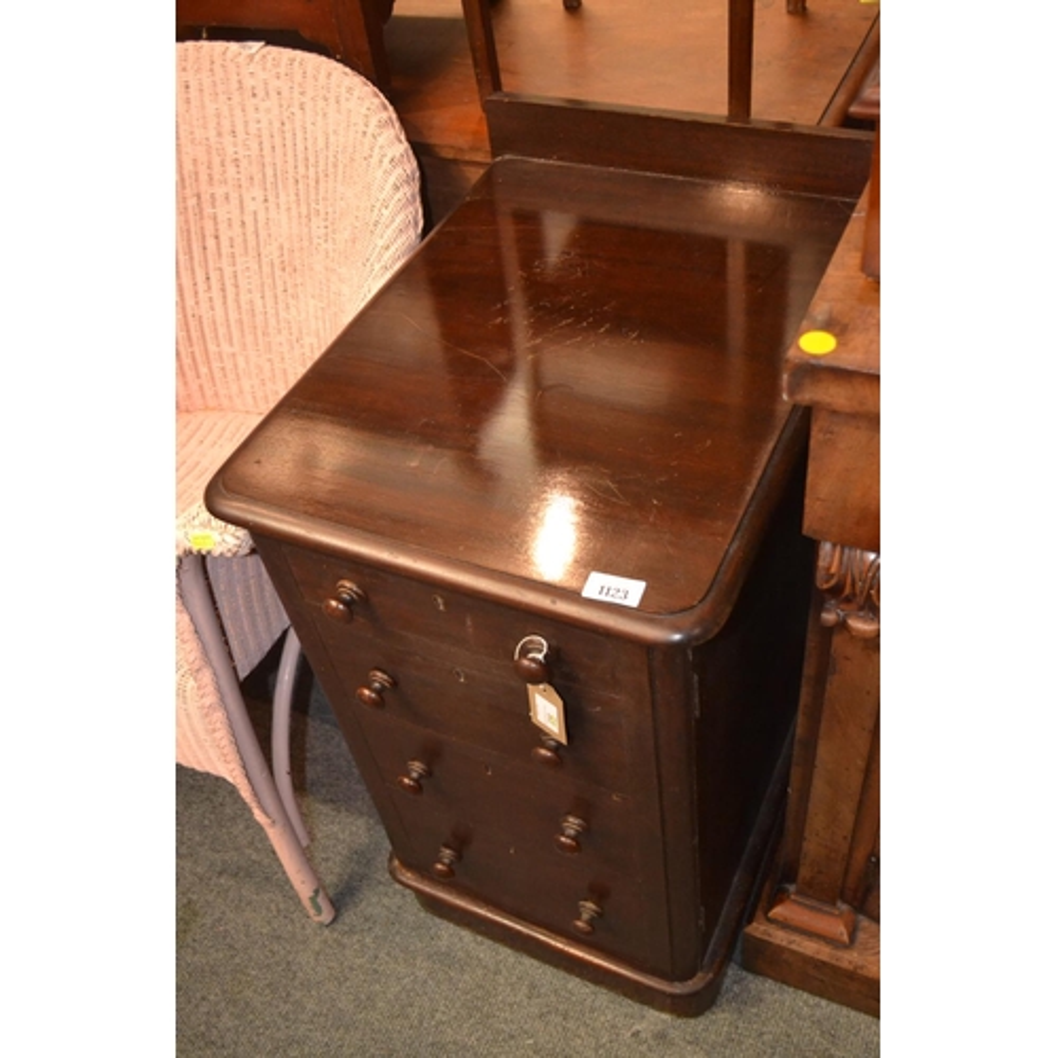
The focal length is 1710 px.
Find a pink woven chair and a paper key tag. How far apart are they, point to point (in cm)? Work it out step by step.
Pink woven chair: at (246, 348), depth ≈ 171.7 cm
Paper key tag: at (546, 709), depth ≈ 125.9 cm
Offset across the image ≈ 43.3 cm
Depth offset = 171.7 − 125.9 = 45.8 cm
Distance = √(offset across the image² + depth offset²) = √(43.3² + 45.8²) = 63.0 cm
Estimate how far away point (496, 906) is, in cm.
162.5
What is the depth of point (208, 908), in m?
1.756
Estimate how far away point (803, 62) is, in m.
1.583
